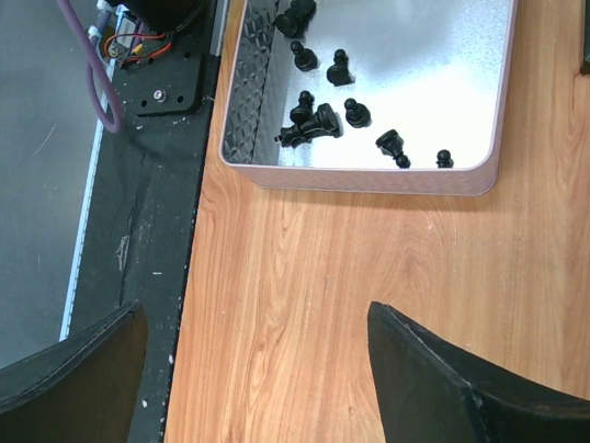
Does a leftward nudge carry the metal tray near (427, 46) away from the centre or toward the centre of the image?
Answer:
Toward the centre.
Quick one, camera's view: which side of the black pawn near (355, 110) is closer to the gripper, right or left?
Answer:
Left.
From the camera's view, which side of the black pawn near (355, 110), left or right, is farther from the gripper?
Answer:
Right.
